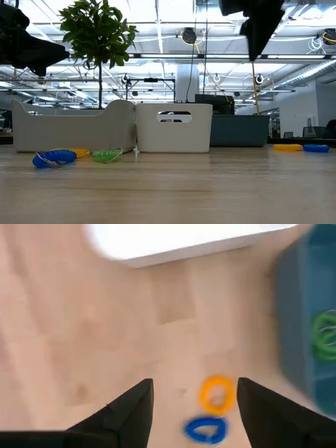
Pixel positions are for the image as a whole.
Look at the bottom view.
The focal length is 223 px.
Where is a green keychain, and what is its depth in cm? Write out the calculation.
Location: (329, 334)
Opposite edges: (330, 310), (335, 360)
Size in the image = sqrt((335 - 330)^2 + (360 - 310)^2) = 50 px
Physical size ≈ 6.5 cm
Distance = focal length * physical size / size in the image = 223 * 6.5 / 50 = 29.0 cm
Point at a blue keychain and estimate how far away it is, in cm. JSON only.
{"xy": [205, 429], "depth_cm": 29.8}
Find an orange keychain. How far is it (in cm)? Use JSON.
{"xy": [216, 393], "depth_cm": 29.4}
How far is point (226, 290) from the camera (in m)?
0.27
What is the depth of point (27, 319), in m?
0.26
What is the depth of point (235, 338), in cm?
28.4
